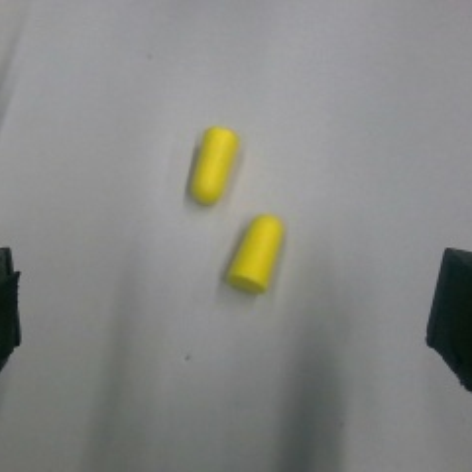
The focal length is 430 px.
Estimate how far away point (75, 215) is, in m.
0.15
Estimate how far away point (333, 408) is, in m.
0.12
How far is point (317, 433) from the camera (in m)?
0.12
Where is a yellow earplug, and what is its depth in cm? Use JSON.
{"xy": [258, 250], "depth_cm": 12.8}
